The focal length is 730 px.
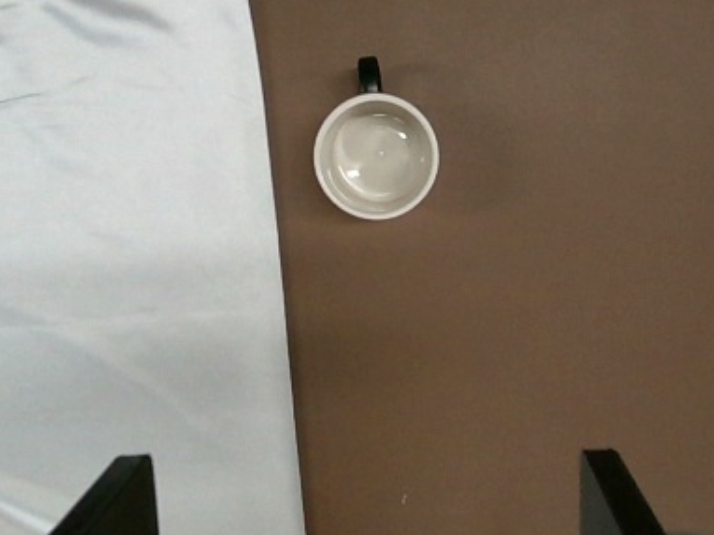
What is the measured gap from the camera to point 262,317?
65.9 cm

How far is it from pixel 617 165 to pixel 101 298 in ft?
1.54

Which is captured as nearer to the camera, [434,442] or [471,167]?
[471,167]

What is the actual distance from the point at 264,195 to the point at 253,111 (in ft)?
0.24

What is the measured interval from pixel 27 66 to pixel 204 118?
6.28 inches

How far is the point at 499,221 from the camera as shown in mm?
628

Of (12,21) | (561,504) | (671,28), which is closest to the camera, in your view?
(671,28)

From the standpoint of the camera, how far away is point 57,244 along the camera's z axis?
661 mm

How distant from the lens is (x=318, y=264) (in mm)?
648

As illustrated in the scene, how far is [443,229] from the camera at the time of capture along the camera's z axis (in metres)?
0.63

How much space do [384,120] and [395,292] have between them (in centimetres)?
15.2

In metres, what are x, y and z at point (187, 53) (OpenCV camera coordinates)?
(-0.145, -0.185, 0.622)

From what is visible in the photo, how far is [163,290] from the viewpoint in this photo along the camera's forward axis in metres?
0.66

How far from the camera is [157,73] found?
627 millimetres

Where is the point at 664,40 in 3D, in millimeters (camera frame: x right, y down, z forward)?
(265, -195, 589)

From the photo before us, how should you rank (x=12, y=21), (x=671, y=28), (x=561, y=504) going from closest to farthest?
(x=671, y=28), (x=12, y=21), (x=561, y=504)

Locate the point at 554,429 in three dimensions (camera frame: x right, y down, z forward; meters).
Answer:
(0.179, 0.146, 0.657)

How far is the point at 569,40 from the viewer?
0.59m

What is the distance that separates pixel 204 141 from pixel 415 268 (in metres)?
0.21

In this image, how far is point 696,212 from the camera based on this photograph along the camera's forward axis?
61.3 cm

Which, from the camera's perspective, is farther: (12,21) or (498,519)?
(498,519)

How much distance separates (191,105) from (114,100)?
6.7 cm

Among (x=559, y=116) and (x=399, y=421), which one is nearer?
(x=559, y=116)
